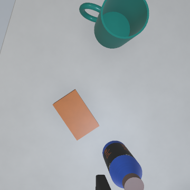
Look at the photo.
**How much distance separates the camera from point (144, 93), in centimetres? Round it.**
44cm

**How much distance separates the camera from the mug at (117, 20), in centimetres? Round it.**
41cm

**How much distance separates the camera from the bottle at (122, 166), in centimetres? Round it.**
33cm

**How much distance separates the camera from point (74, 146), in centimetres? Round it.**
43cm

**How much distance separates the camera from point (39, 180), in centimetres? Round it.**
43cm

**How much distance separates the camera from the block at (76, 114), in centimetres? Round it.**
40cm

